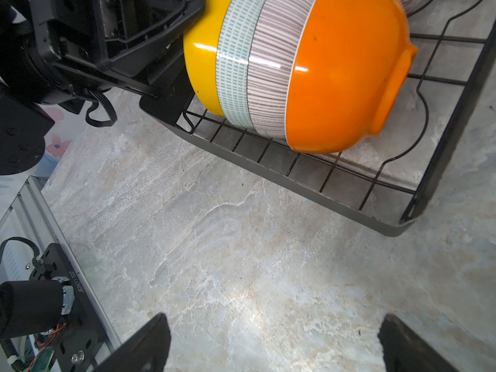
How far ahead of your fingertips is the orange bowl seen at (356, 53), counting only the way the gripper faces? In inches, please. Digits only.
3.6

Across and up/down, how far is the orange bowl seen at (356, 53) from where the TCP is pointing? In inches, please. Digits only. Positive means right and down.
[1.8, -4.0]

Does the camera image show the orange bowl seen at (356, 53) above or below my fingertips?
above

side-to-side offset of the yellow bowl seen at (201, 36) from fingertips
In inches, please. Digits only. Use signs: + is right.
-2.2

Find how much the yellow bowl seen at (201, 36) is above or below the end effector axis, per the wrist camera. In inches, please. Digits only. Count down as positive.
-4.5

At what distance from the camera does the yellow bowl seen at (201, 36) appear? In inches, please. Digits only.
6.3

